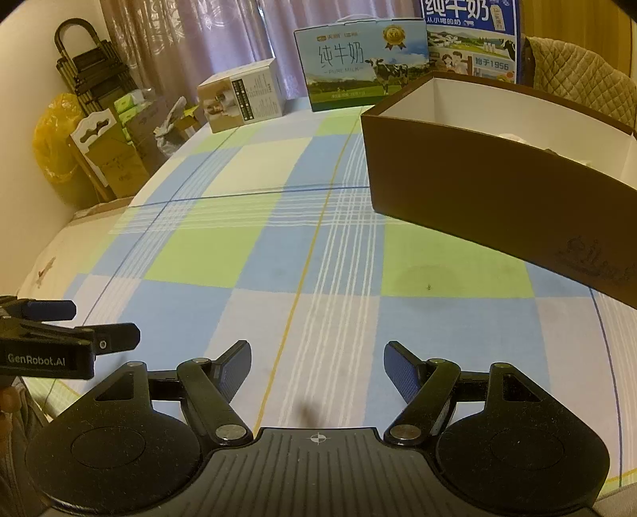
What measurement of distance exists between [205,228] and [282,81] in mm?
499

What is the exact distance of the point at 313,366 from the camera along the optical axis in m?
0.23

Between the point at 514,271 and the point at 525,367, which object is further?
the point at 514,271

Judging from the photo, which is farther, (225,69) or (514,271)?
(225,69)

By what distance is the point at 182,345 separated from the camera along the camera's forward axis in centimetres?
26.2

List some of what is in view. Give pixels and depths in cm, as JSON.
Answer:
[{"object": "brown box", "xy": [478, 191], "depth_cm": 23.2}]

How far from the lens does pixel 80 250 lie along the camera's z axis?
101.9 cm

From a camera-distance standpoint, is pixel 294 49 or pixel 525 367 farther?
pixel 294 49

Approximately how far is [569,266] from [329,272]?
244 millimetres

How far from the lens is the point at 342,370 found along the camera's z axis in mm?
220

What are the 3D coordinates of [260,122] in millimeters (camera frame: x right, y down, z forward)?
(-134, -362, 628)

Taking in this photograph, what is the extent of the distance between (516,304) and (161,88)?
206.7cm

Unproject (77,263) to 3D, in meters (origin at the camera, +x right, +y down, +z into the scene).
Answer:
(-1.017, -0.054, 0.963)

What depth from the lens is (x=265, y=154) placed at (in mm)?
499

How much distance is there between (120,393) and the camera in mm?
69

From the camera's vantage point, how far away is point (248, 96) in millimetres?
579

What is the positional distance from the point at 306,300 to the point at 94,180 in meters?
1.47

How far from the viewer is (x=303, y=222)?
34.9 cm
